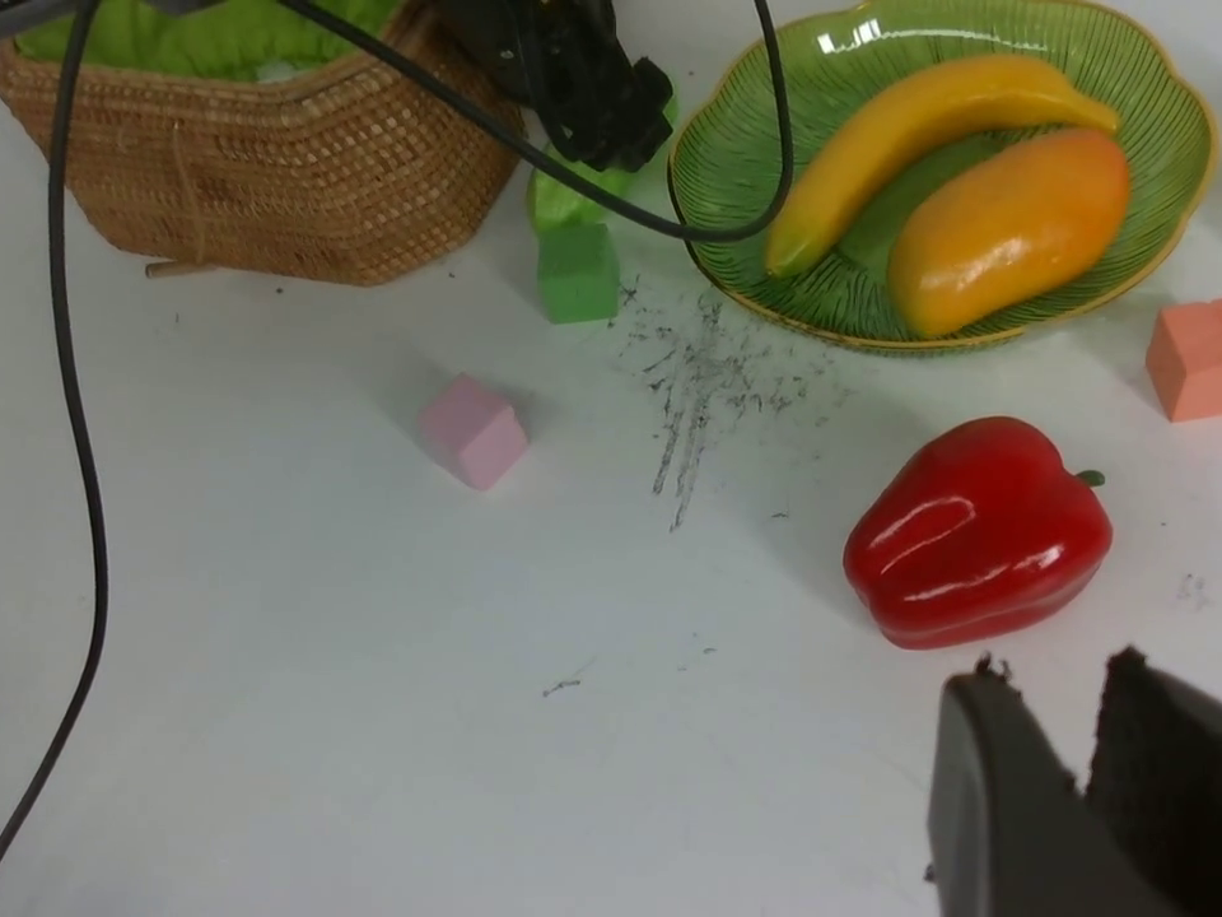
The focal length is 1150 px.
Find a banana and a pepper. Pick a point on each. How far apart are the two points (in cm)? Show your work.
Banana: pixel (979, 93), depth ≈ 55.2 cm
Pepper: pixel (979, 543), depth ≈ 41.2 cm
Gap across the image ≈ 21.1 cm
Depth gap = 55.2 - 41.2 = 14.0 cm
Distance = sqrt(gap across the image^2 + depth gap^2) = sqrt(21.1^2 + 14.0^2) = 25.3 cm
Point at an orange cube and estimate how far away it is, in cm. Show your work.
Location: (1212, 352)
Edge pixels: (1202, 302), (1221, 414)
Apparent size = sqrt((1221 - 1202)^2 + (414 - 302)^2) = 114 px
Actual size ≈ 4.7 cm
Depth = focal length * actual size / apparent size = 1150 * 4.7 / 114 = 47.4 cm
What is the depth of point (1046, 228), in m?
0.49
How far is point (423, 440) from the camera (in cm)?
58.0
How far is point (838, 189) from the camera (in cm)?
55.5
